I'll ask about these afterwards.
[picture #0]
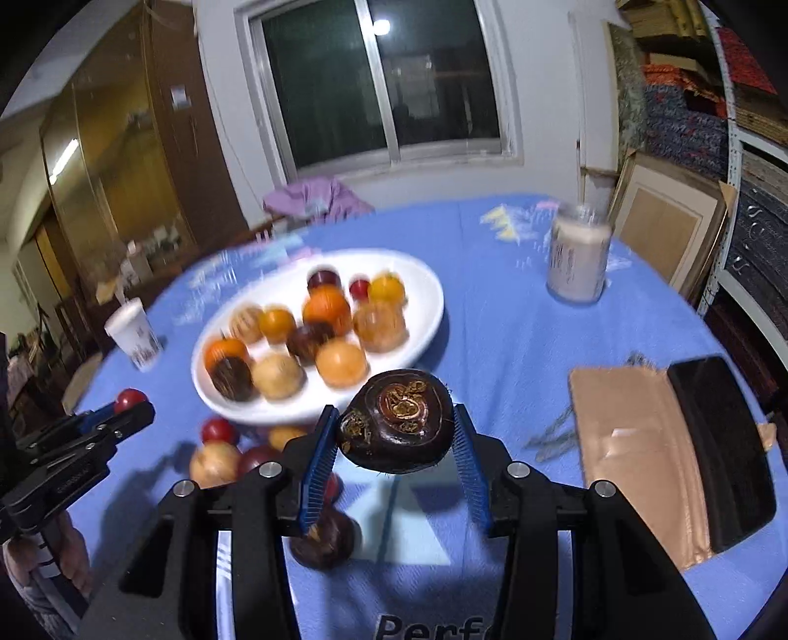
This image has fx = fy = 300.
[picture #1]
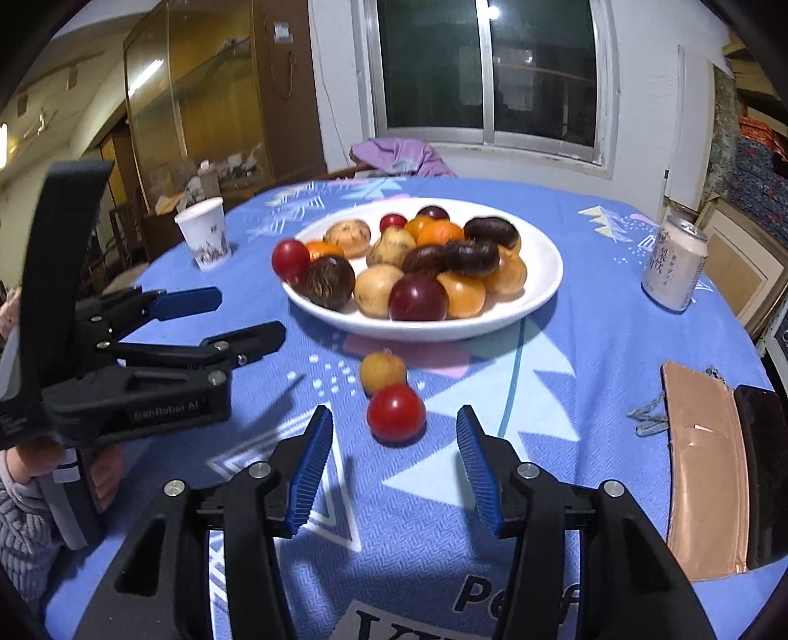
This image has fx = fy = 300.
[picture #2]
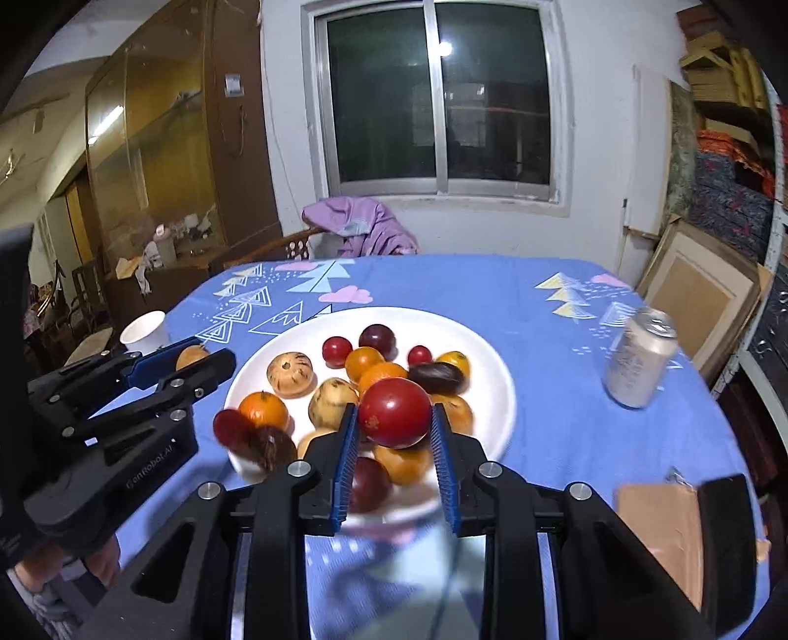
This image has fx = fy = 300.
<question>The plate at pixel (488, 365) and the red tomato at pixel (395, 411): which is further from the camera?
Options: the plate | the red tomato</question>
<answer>the plate</answer>
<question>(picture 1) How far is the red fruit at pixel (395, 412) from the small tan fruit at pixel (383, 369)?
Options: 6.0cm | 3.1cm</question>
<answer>3.1cm</answer>
